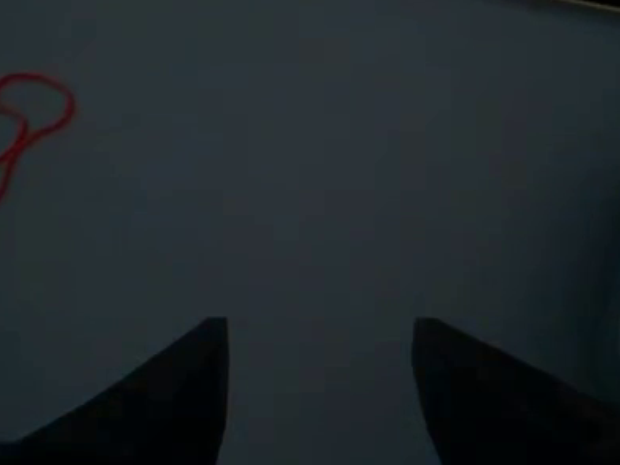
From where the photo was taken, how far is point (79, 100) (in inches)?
13.13

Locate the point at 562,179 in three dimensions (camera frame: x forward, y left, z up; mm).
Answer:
(280, -132, 28)

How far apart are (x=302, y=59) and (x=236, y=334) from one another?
0.175 meters

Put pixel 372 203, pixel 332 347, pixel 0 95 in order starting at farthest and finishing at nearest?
pixel 0 95, pixel 372 203, pixel 332 347

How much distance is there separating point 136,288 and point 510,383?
0.242 m

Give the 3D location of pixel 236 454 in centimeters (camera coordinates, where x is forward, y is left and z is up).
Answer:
(24.7, 3.6, -10.9)

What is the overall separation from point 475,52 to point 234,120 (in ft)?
0.487

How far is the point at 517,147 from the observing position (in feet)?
0.950

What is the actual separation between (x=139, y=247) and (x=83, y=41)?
164 millimetres

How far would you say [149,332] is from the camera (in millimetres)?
273

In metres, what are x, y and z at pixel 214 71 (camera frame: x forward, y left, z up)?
(0.330, 0.062, 0.102)

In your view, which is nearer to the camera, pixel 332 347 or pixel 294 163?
pixel 332 347

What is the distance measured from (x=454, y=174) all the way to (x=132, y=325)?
0.639 feet

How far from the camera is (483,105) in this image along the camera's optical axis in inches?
11.87

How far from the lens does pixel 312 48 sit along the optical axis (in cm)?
32.8

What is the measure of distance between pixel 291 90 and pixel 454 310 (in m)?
0.161

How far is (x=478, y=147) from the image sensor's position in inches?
11.50

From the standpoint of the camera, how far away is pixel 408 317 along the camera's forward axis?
0.862ft

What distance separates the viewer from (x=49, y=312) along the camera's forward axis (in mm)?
283

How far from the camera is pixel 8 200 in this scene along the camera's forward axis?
12.29 inches

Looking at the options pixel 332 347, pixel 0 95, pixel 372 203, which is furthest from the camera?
pixel 0 95

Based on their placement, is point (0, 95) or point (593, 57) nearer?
point (593, 57)
